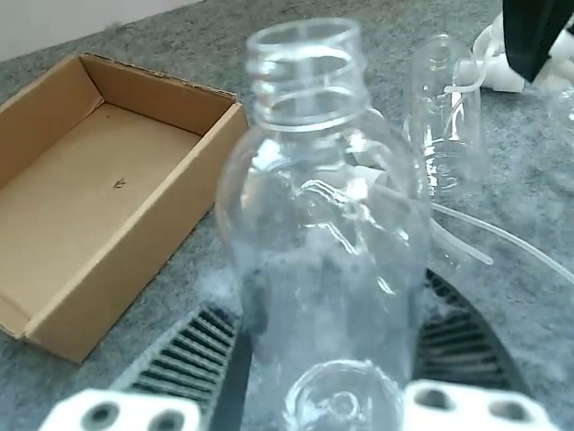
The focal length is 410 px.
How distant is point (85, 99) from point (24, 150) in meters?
0.057

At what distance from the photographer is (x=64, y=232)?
25.5cm

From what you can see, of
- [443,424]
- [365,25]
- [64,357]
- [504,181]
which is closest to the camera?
[443,424]

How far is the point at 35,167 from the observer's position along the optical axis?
29.4 cm

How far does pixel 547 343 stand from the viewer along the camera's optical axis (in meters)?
0.176

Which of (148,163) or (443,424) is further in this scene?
(148,163)

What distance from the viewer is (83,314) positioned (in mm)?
191

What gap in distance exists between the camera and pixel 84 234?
0.251 meters

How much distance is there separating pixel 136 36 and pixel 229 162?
0.730 feet

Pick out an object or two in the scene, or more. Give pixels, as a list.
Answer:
- clear open-necked bottle (324,226)

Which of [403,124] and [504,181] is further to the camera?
[403,124]

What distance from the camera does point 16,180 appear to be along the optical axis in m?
0.289

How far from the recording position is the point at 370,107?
0.269 m

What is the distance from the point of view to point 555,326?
179 millimetres

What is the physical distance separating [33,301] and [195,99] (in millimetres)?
148

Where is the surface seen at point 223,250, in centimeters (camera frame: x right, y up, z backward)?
(-3.4, -1.9, -22.6)

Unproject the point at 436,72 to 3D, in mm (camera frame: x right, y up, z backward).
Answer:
(103, 99, -287)

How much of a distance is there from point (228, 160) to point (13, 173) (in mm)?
163
